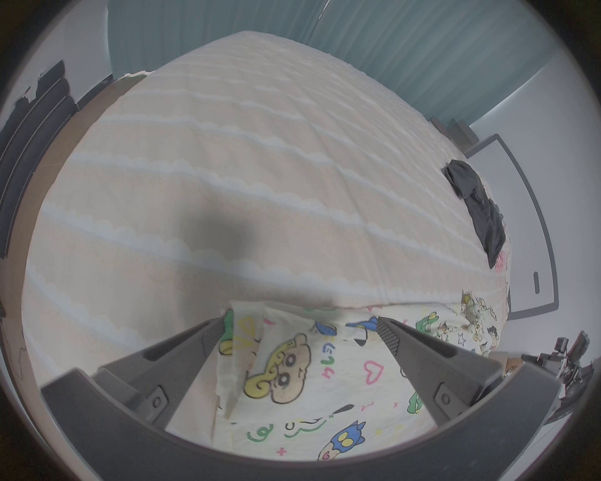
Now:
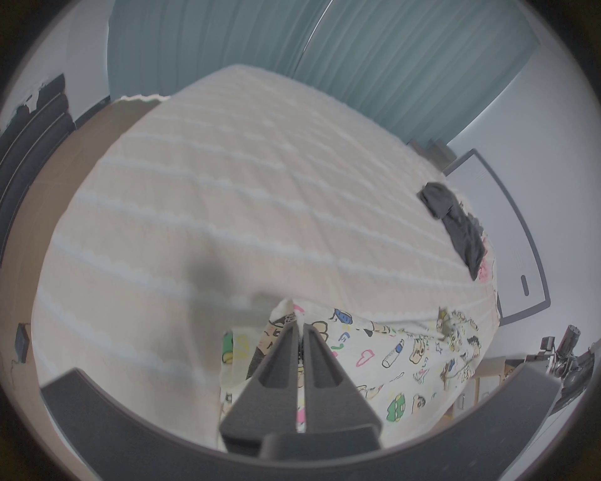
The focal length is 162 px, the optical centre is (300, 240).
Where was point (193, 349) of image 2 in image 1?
[182, 328]
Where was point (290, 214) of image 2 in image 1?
[310, 166]
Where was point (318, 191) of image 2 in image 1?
[341, 147]
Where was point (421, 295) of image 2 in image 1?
[448, 275]
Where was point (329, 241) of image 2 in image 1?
[356, 201]
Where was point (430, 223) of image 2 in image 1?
[454, 201]
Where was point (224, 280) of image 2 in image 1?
[225, 238]
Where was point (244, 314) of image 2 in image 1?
[250, 283]
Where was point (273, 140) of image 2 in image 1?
[289, 93]
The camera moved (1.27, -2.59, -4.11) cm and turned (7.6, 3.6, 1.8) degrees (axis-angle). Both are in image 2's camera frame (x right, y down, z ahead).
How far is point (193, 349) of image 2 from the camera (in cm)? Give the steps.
Same point in image 1: (182, 328)
Lens distortion: too large to triangulate
Depth by eye ≈ 11.9 cm
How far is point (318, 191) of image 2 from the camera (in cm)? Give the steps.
Same point in image 1: (341, 147)
Lens distortion: too large to triangulate
Depth by eye ≈ 28.8 cm
